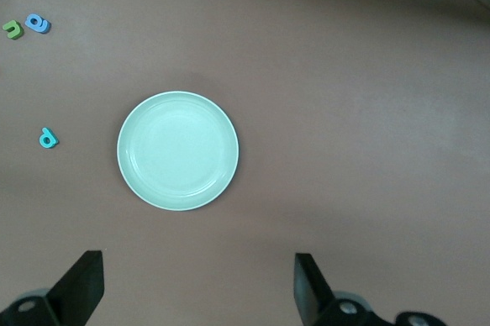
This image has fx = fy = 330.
Along the tool axis, the blue plate at pixel column 176, row 148 sits beyond the tool tip by 39 cm.
The lateral move that lines the hand up with the blue plate at pixel column 176, row 148 is 6 cm left.
